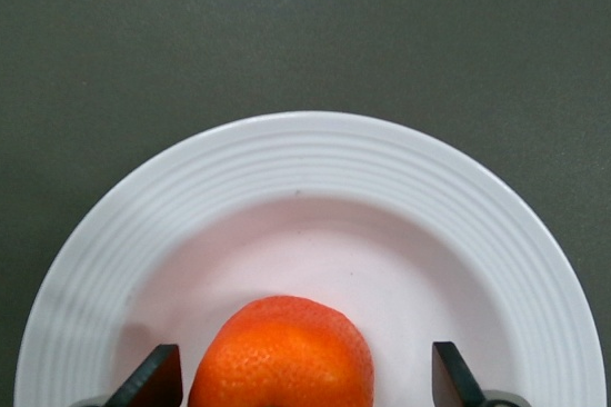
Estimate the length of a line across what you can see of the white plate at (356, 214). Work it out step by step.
Physical size ≈ 20.4 cm
Edges: (54, 263), (590, 314)
Apparent size = sqrt((590 - 54)^2 + (314 - 263)^2) = 538 px
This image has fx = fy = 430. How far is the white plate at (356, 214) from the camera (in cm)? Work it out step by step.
Depth = focal length * physical size / apparent size = 430 * 20.4 / 538 = 16.3 cm
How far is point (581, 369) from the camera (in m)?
0.166
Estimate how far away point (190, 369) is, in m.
0.184
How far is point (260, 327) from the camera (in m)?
0.142
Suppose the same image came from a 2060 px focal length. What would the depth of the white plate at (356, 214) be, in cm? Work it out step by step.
Depth = focal length * physical size / apparent size = 2060 * 20.4 / 538 = 78.1 cm
